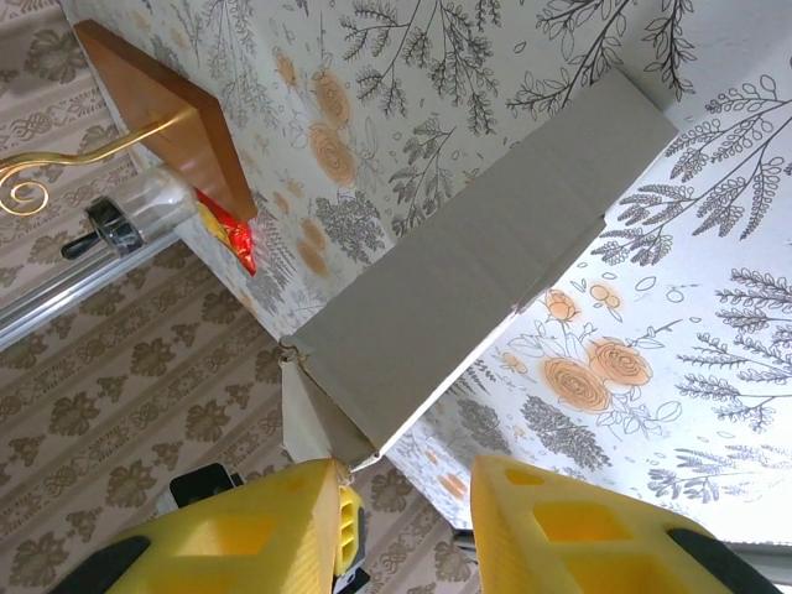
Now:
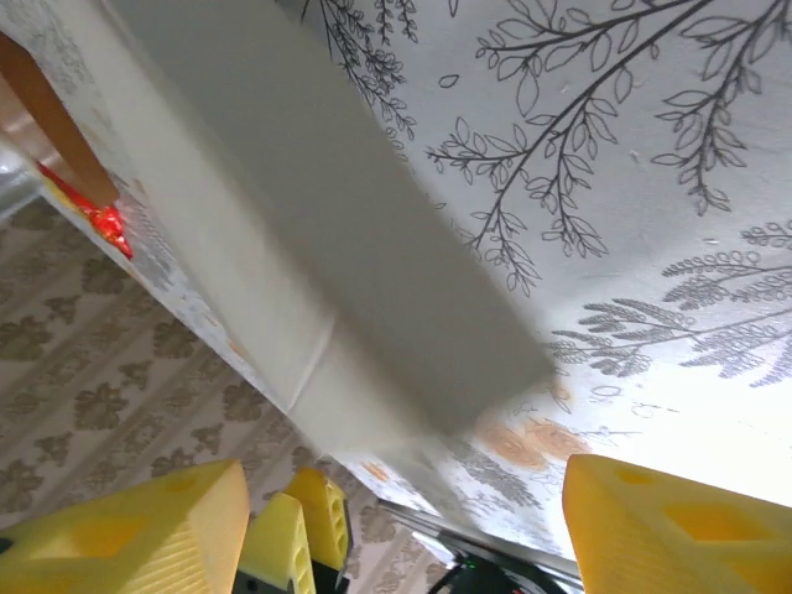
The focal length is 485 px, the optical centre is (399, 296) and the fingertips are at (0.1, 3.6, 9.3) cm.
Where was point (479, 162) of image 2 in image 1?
[540, 102]
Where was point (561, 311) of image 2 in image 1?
[607, 212]
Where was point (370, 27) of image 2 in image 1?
[471, 23]
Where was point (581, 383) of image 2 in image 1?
[626, 282]
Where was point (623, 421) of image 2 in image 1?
[662, 313]
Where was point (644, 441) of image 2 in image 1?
[681, 330]
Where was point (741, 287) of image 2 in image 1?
[715, 149]
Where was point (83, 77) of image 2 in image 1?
[256, 109]
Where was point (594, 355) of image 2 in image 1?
[632, 249]
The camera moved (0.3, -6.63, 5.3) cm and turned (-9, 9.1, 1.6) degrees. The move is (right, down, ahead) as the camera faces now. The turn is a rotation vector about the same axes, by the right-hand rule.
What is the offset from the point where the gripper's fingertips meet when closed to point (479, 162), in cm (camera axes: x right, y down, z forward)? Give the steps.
Same point in image 1: (540, 102)
Lens distortion: small
Without the rotation = (540, 102) rotated by (9, -9.1, -1.6) degrees = (460, 12)
Parallax in y = 12 - 162 = -150 px
Pixels from centre = 12 - 296 = -284 px
Depth = (focal length * move down - pixels from centre * move ahead) / parallax = (485 * (-6.63) - (-284) * 5.3) / (-150) = (-3215.55 - (-1505.2)) / (-150) = -1710.35 / (-150) = 11.4 cm
Right of the camera = (x - centre x) * depth / focal length = (479 - 399) * 11.4 / 485 = 1.9 cm
Down from the camera = (y - centre y) * depth / focal length = (162 - 296) * 11.4 / 485 = -3.1 cm
From the fingertips = (right, down, depth) - fingertips = (1.9, -3.1, 11.4) - (0.1, 3.6, 9.3) = (1.8, -6.7, 2.1) cm
Would the fingertips close on that exact spot? no
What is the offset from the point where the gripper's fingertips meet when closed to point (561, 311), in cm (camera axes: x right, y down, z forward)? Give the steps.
Same point in image 1: (607, 212)
Lens distortion: small
Without the rotation = (607, 212) rotated by (9, -9.1, -1.6) degrees = (524, 133)
Parallax in y = 133 - 311 = -178 px
Pixels from centre = 133 - 296 = -163 px
Depth = (focal length * move down - pixels from centre * move ahead) / parallax = (485 * (-6.63) - (-163) * 5.3) / (-178) = (-3215.55 - (-863.9)) / (-178) = -2351.65 / (-178) = 13.2 cm
Right of the camera = (x - centre x) * depth / focal length = (561 - 399) * 13.2 / 485 = 4.4 cm
Down from the camera = (y - centre y) * depth / focal length = (311 - 296) * 13.2 / 485 = 0.4 cm
From the fingertips = (right, down, depth) - fingertips = (4.4, 0.4, 13.2) - (0.1, 3.6, 9.3) = (4.3, -3.2, 3.9) cm
Would the fingertips close on that exact spot? no
